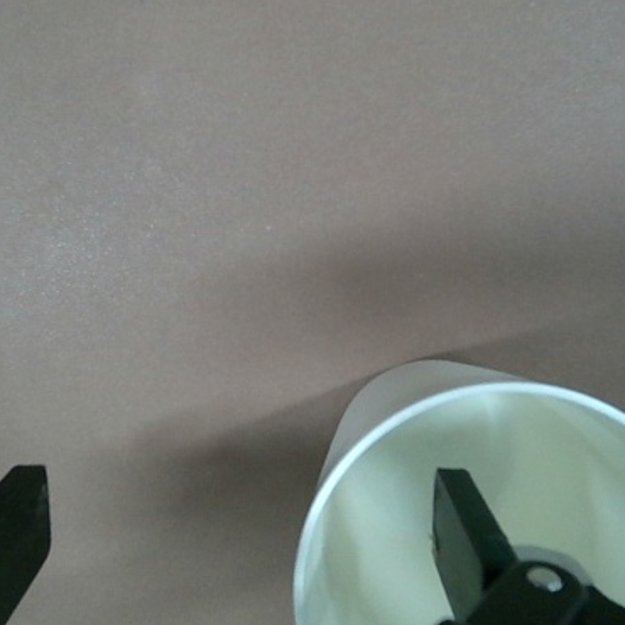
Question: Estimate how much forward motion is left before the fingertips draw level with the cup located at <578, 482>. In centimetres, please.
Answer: About 1.5 cm.

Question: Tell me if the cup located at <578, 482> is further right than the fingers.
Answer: Yes

